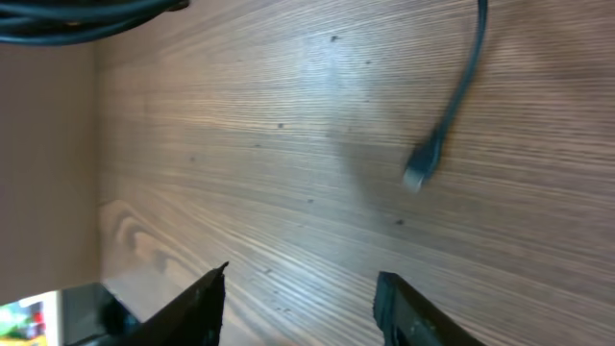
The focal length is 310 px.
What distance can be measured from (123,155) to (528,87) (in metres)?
0.678

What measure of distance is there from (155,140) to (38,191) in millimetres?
336

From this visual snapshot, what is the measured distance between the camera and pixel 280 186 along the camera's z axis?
13.98 inches

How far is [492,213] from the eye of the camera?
0.222 m

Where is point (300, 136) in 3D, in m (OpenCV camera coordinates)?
(-0.004, -0.037, 0.332)

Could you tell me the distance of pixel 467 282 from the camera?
235 millimetres

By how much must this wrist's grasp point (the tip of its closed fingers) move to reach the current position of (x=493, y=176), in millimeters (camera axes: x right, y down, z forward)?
(135, -32, 126)

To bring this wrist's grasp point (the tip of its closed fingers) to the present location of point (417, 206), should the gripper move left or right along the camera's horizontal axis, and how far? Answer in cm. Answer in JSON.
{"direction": "right", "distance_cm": 9.4}

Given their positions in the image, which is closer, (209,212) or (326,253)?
(326,253)

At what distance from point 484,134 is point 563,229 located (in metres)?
0.078

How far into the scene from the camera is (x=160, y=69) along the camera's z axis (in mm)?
517

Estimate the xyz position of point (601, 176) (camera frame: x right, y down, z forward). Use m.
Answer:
(0.178, 0.003, 0.185)

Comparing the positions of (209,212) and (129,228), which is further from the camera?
(129,228)

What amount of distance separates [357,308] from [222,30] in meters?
0.371

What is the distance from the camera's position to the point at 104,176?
71.5cm

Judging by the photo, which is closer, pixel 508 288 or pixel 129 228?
pixel 508 288

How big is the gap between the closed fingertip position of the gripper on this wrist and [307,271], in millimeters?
252

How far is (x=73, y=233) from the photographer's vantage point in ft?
2.342

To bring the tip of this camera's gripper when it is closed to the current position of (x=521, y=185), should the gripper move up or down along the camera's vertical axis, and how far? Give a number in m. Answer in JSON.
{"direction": "up", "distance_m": 0.026}

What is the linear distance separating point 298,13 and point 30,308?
2235 mm

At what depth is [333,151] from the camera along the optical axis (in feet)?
1.003

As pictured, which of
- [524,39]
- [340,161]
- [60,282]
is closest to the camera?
[524,39]

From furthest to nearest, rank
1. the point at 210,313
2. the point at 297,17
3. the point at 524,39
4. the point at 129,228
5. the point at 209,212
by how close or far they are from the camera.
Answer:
the point at 129,228
the point at 209,212
the point at 297,17
the point at 524,39
the point at 210,313

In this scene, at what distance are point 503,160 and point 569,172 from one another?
1.44 inches

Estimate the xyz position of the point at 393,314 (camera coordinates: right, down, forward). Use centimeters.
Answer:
(2.4, 3.8, 8.2)

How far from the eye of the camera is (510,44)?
209mm

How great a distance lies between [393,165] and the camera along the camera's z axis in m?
0.267
